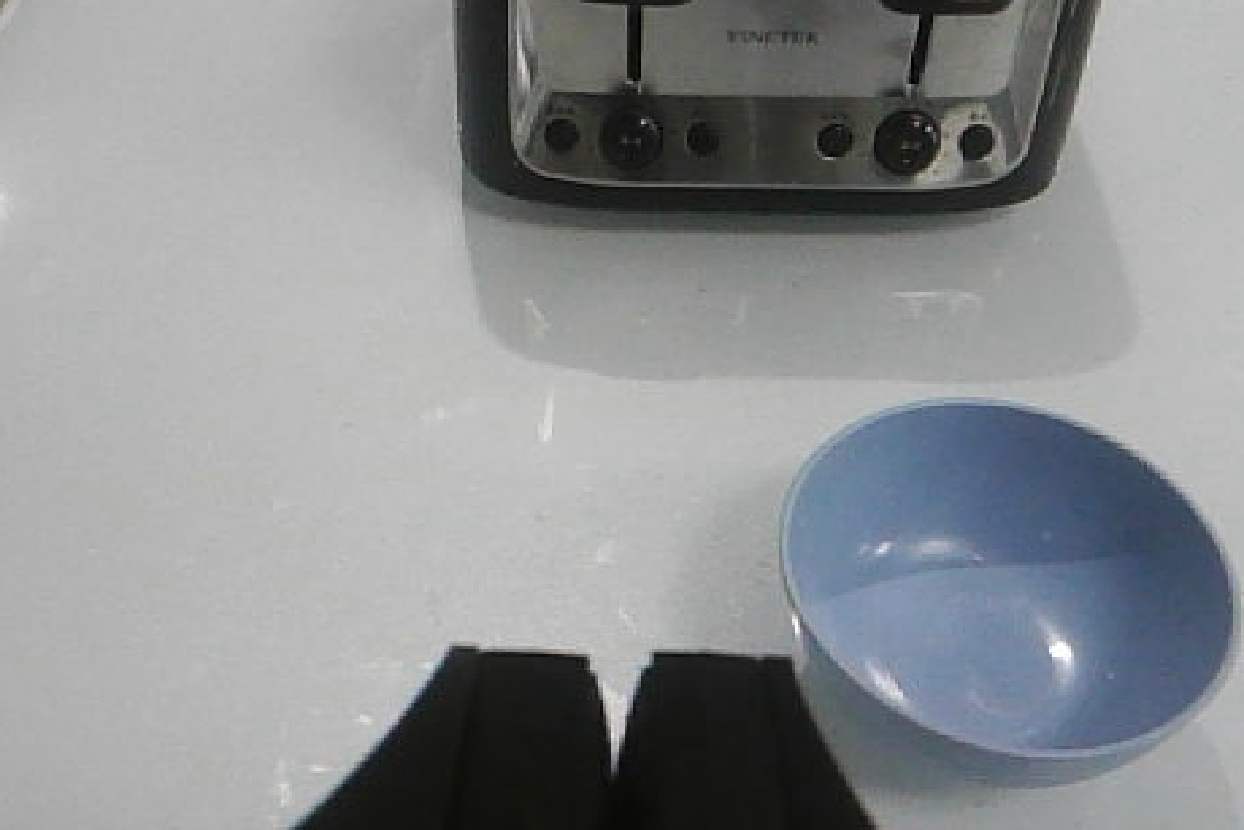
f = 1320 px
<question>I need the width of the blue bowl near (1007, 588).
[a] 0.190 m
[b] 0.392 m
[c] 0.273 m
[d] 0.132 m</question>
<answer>[d]</answer>
